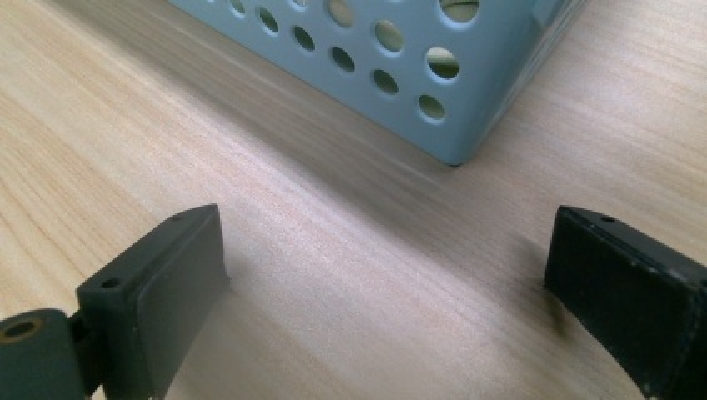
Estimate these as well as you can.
(1) If I'm looking through this camera, how far away is the bench at pixel (350,275), in meters?
Solution: 0.099 m
(2) Depth of the spot at pixel (234,34) from the viewer, in meters?
Solution: 0.136 m
(3) How far back from the lens is the spot at pixel (609,189), in meters?
Solution: 0.111 m
(4) Estimate depth: the spot at pixel (617,70). Answer in meters.
Solution: 0.133 m
(5) Which is nearest the camera out of the spot at pixel (269,82) and the spot at pixel (504,27)?
Solution: The spot at pixel (504,27)
(6) What is the distance between the spot at pixel (269,82) and the spot at pixel (609,189), measured point to point, in meters?
Solution: 0.119 m
(7) Which has the larger distance to the camera, the spot at pixel (292,49) or the spot at pixel (52,44)?
Solution: The spot at pixel (52,44)
